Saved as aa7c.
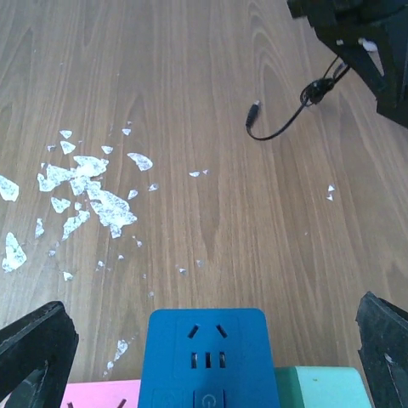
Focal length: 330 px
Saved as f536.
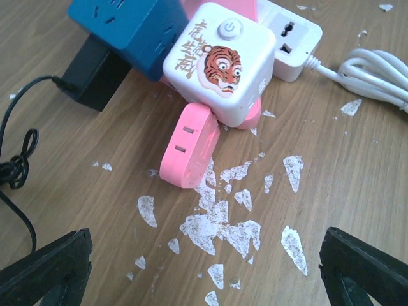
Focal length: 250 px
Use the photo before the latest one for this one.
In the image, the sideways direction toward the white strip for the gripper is left.
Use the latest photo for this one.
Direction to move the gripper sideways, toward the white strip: right.
